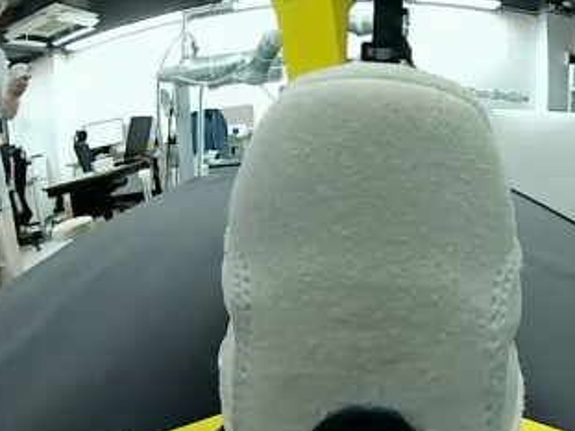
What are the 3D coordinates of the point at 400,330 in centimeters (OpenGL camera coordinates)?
(1.8, -1.9, -6.0)

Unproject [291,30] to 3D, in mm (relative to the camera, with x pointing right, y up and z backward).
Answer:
(-1, 63, -123)

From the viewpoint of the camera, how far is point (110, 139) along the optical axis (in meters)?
5.000

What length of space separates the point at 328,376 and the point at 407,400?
0.015 meters

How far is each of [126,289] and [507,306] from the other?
0.305m

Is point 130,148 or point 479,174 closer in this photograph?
point 479,174

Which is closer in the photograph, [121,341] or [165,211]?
[121,341]

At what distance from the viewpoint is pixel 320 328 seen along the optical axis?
6.4 cm

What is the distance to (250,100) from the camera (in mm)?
4808

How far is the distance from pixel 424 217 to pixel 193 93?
2.212 metres

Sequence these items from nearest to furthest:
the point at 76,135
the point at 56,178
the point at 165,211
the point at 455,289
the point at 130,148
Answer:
the point at 455,289
the point at 165,211
the point at 130,148
the point at 76,135
the point at 56,178

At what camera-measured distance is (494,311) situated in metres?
0.061

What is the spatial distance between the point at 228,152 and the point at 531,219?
354.1cm

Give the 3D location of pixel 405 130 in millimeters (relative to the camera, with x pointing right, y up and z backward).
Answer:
(20, 15, -64)

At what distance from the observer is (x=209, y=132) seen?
3584mm

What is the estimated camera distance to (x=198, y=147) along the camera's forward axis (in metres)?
2.262

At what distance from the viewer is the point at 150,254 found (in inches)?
15.35

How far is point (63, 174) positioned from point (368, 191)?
613.8cm

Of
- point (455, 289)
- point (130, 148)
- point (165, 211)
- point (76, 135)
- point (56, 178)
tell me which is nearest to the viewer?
point (455, 289)

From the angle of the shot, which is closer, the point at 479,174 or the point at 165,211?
the point at 479,174

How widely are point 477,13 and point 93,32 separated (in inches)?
194.68

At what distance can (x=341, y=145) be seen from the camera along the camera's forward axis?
6.7 cm

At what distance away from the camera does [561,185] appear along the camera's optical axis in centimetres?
42.0
